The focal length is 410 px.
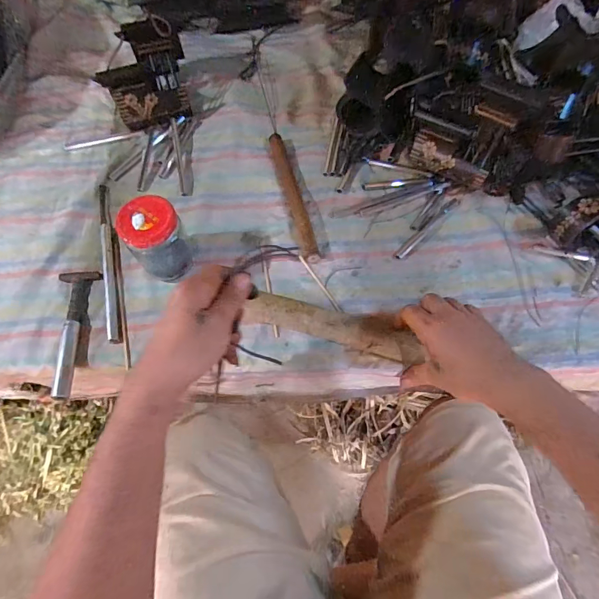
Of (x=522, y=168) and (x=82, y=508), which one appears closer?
(x=82, y=508)

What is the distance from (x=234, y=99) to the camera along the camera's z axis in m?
0.64

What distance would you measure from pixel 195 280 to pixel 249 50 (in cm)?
51.7

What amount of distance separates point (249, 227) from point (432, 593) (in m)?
0.46

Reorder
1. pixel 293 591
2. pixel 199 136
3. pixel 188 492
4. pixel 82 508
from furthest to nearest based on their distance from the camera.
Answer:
1. pixel 199 136
2. pixel 188 492
3. pixel 293 591
4. pixel 82 508

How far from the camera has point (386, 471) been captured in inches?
22.32

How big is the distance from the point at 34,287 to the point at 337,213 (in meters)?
0.40

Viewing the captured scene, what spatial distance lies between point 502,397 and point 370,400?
2.015 ft

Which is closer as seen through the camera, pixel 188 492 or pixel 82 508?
pixel 82 508

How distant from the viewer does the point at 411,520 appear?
46.6cm

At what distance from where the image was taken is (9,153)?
0.61 m

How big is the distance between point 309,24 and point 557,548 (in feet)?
3.64

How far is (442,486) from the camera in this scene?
0.47 meters

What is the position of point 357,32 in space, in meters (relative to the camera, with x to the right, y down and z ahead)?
(0.098, -0.447, 0.695)

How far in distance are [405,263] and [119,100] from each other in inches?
17.84

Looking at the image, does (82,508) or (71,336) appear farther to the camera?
(71,336)

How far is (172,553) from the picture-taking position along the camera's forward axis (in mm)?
440

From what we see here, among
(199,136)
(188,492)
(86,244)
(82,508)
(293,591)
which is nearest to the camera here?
(82,508)

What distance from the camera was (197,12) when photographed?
680 mm

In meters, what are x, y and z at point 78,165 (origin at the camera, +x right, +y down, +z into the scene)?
(-0.325, -0.198, 0.610)

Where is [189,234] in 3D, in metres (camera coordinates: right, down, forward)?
(-0.143, -0.084, 0.541)

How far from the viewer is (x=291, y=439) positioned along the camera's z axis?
962mm

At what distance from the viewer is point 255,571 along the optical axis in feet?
1.41
